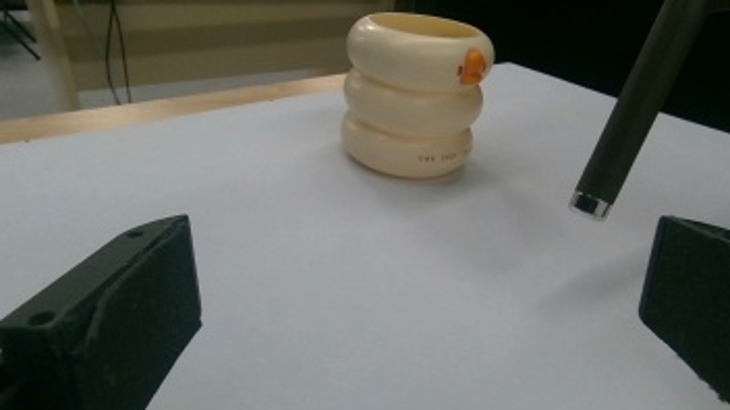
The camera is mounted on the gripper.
**Question:** I'd like to know the width of the cup.
**Answer:** The width of the cup is 0.096m.

**Question:** Need depth of the cup from the camera.
**Answer:** The camera sees the cup at a depth of 0.295m.

